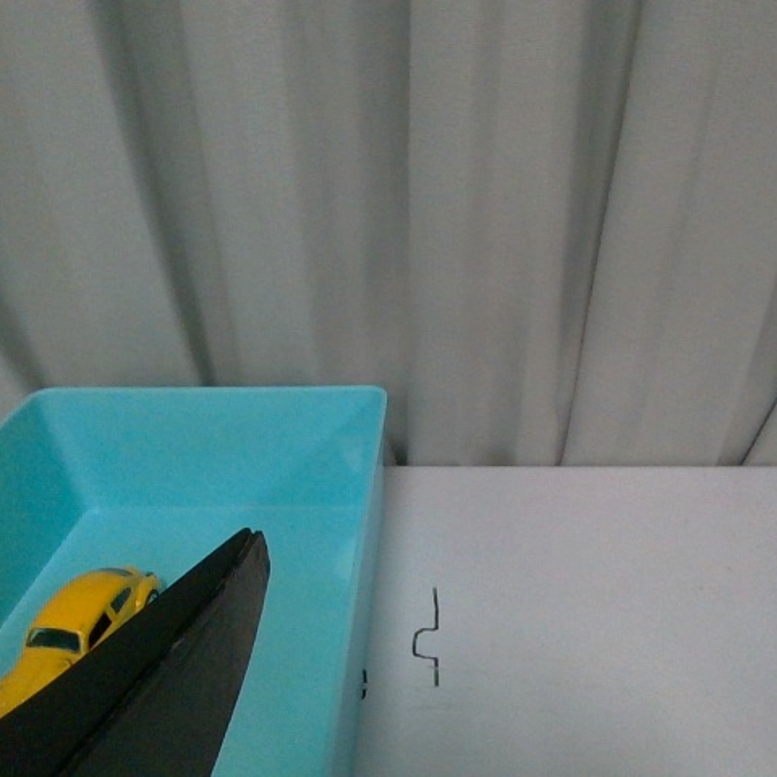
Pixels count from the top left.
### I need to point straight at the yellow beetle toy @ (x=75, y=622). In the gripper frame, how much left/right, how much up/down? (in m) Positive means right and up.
(-0.215, -0.208)

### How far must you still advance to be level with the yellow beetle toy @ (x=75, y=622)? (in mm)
162

